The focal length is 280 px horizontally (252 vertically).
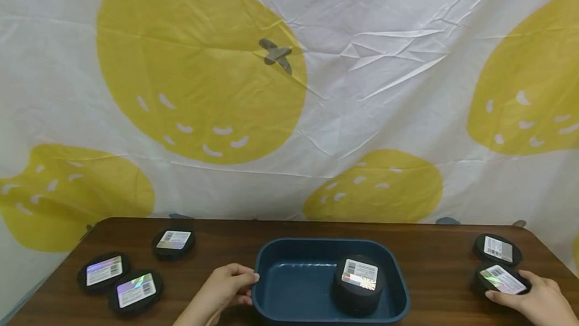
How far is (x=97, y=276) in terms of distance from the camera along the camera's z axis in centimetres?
51.6

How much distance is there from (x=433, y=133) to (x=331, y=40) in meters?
0.272

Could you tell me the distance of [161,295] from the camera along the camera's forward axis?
19.62 inches

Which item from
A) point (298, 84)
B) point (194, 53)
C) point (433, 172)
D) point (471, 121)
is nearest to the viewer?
point (194, 53)

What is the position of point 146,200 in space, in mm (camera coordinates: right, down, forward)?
(-306, 89, 624)

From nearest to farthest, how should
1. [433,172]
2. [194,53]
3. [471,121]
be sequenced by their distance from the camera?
1. [194,53]
2. [471,121]
3. [433,172]

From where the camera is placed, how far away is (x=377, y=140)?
0.509m

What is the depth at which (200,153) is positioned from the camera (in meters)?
0.518

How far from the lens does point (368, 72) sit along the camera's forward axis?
428 millimetres

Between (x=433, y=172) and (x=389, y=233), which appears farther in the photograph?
(x=389, y=233)

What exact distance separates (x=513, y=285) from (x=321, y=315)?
334 millimetres

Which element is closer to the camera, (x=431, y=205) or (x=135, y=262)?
(x=135, y=262)

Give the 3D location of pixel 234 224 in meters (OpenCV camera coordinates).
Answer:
(-0.129, 0.159, 0.681)

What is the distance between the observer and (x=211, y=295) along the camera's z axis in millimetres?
384

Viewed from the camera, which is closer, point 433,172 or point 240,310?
point 240,310

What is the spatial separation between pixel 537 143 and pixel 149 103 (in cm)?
69.9

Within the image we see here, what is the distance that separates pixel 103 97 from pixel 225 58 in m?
0.232

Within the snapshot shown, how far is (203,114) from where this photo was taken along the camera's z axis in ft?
1.510

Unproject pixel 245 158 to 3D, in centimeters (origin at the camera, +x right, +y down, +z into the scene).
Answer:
(-8.0, -0.9, 52.1)

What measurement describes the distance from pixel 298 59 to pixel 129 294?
49.8cm

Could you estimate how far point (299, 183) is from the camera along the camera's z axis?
568 mm

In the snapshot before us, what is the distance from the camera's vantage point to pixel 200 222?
0.678 m

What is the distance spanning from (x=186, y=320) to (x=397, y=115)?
1.469 ft
